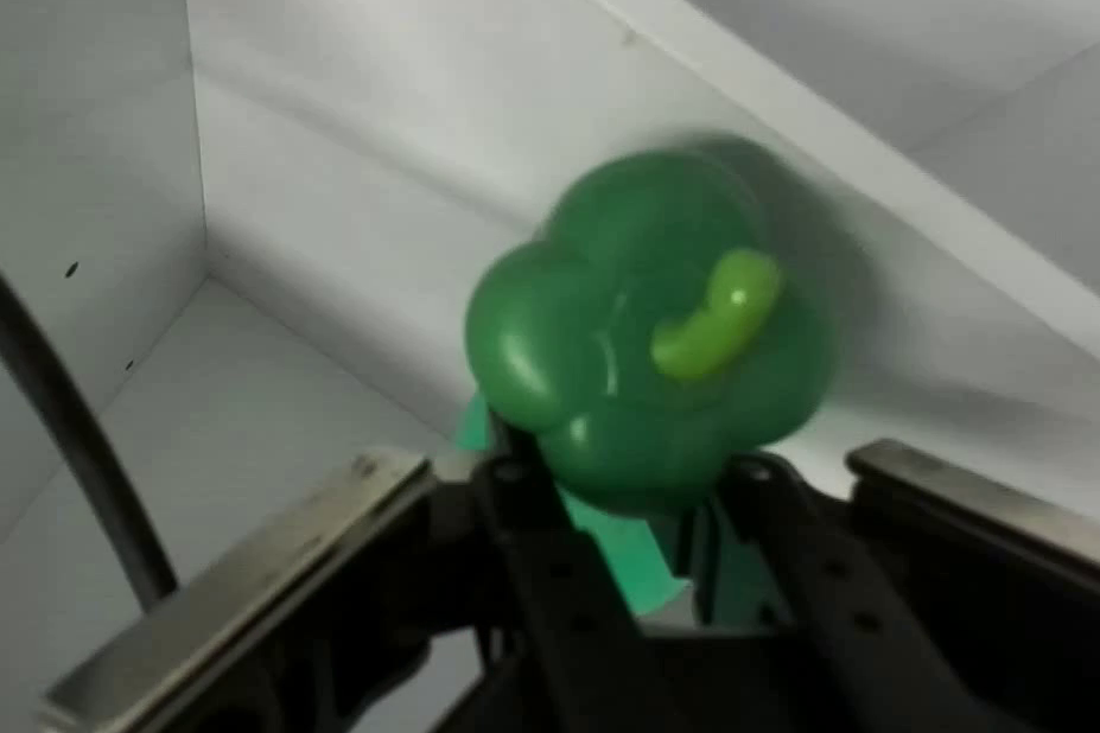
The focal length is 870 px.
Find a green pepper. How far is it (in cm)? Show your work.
Pixel: (644, 331)
Edge pixels: (552, 213), (737, 452)
Span in pixels = sqrt((737 - 552)^2 + (452 - 213)^2) = 302 px
Physical span ≈ 4.4 cm
Depth = focal length * physical span / span in pixels = 870 * 4.4 / 302 = 12.7 cm
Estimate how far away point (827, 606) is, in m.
0.09
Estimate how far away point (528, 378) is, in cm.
12.3
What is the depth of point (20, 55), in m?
0.15
